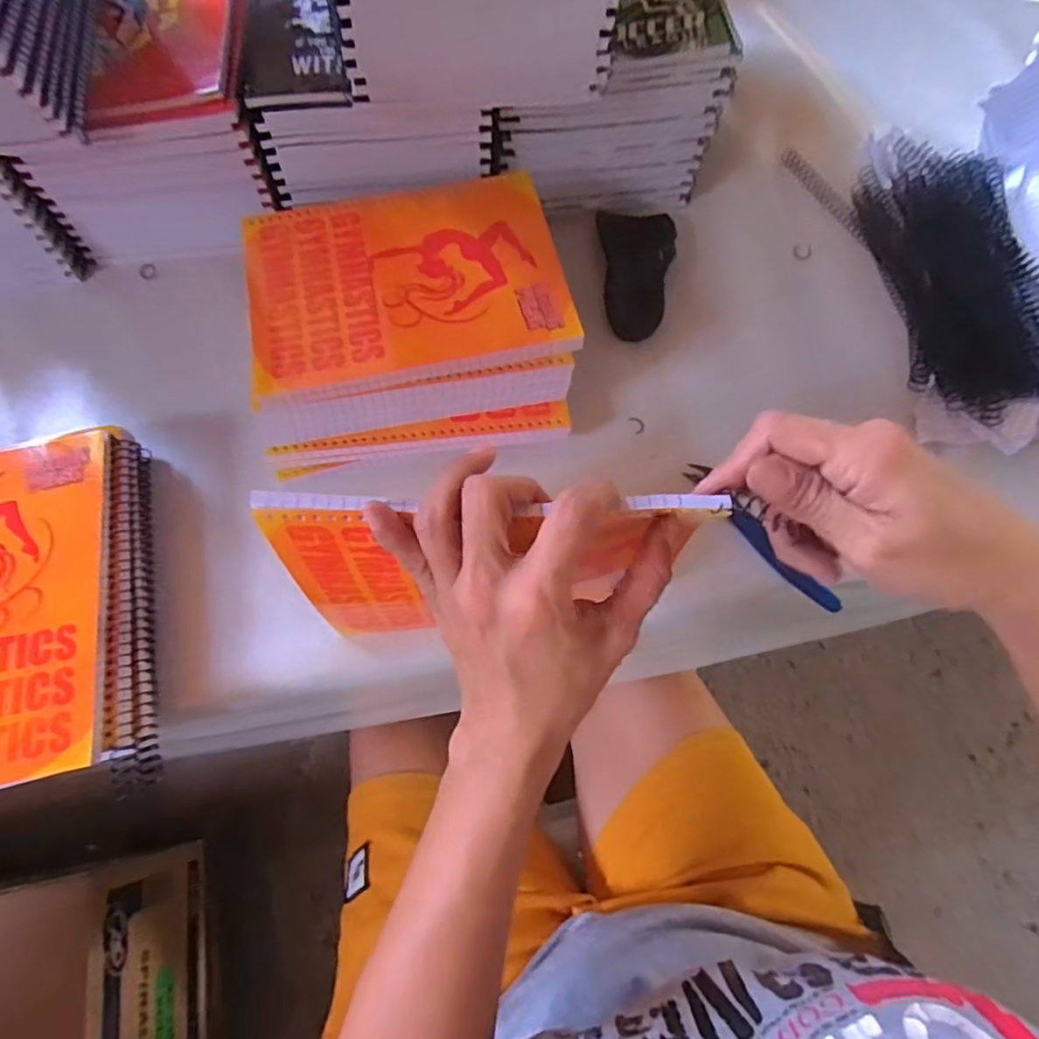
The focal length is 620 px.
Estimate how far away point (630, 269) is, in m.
0.467
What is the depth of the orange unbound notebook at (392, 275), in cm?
40.4
